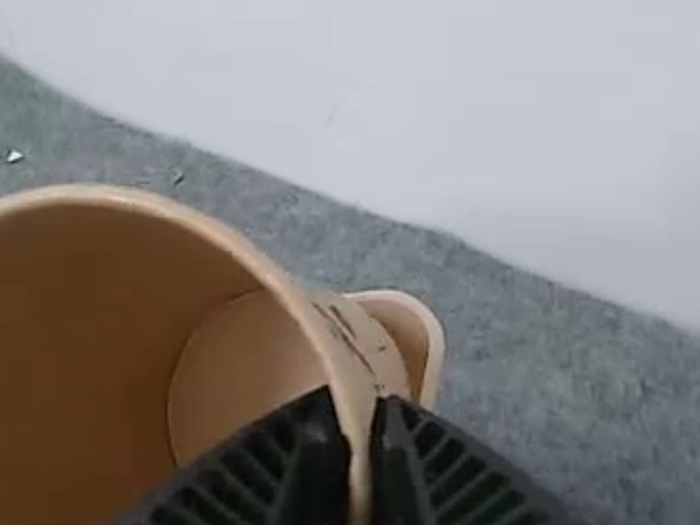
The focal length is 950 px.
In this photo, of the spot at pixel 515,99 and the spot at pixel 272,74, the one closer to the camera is the spot at pixel 515,99.
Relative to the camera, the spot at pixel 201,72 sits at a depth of 48.3 cm.
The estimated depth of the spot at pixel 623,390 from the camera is 36.6 cm.
